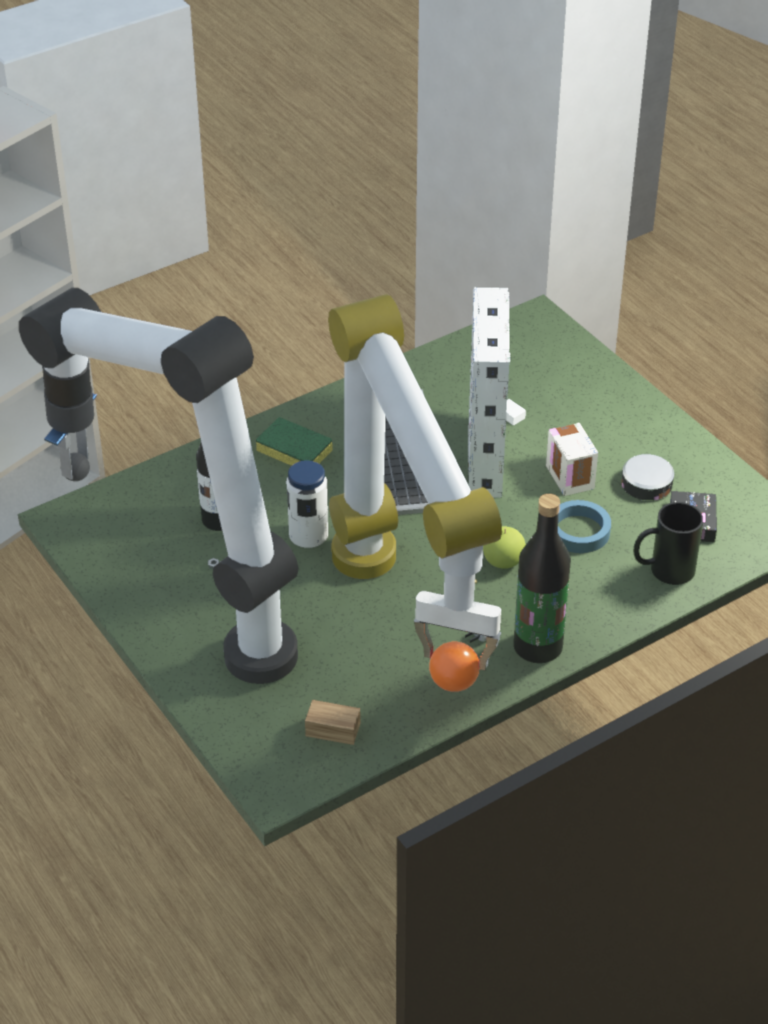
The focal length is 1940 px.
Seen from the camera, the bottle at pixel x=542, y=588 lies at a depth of 9 feet.
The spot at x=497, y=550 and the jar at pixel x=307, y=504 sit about 1 foot from each other.
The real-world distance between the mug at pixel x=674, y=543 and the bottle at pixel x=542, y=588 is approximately 1 foot.
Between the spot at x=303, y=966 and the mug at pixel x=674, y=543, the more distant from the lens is the spot at x=303, y=966.
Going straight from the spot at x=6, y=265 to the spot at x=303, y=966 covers 5 feet.
